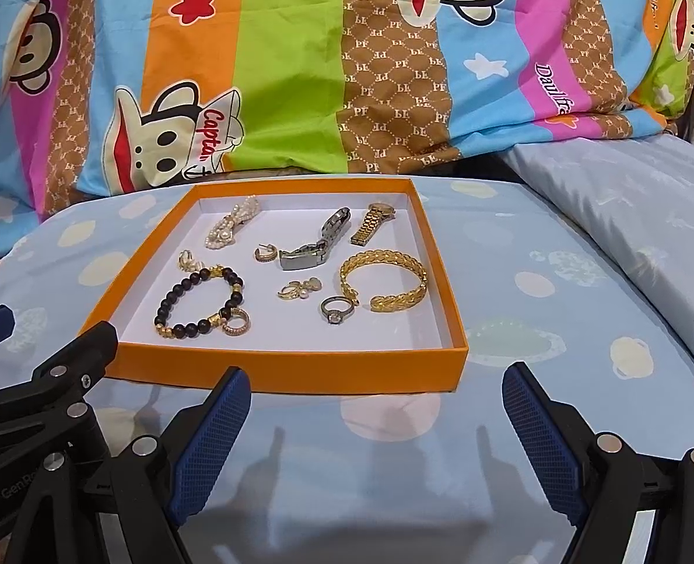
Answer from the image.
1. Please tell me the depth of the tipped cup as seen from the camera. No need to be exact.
not visible
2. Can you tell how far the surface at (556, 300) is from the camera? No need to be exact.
about 22cm
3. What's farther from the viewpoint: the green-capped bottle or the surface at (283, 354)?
no green-capped bottle in view
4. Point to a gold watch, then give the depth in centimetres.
(373, 225), 30cm
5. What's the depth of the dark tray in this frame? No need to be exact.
not in the image
